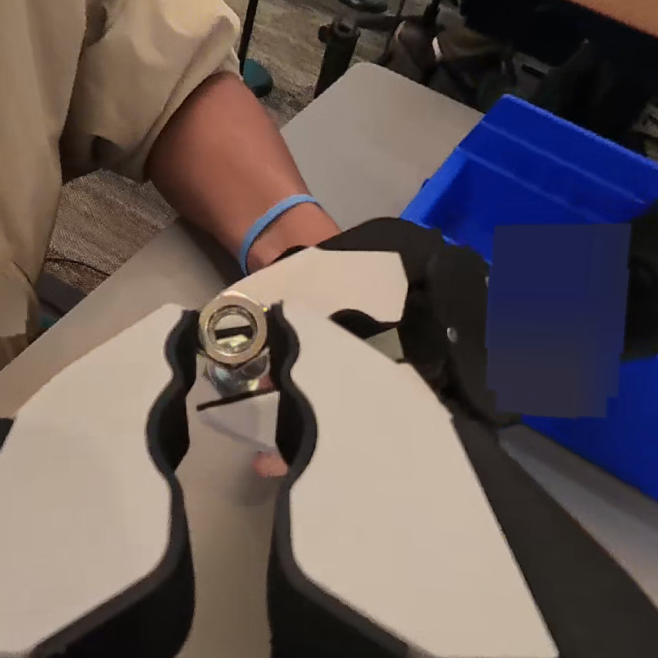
Of the two, pixel (36, 447) and pixel (459, 225), which is closest to the camera? -> Pixel (36, 447).
Of the two, pixel (155, 230) and pixel (623, 200), which is closest to the camera? -> Pixel (623, 200).
Of the two, pixel (372, 148) and pixel (362, 441), which is closest to the camera? -> Pixel (362, 441).
